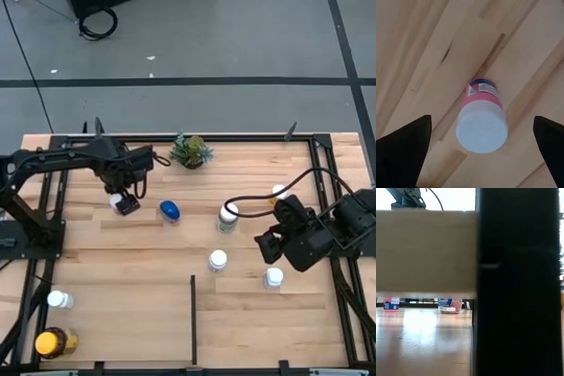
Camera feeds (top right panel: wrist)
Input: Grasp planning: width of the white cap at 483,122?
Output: Width-wise, the white cap at 483,122 comes in at 3.5 centimeters.
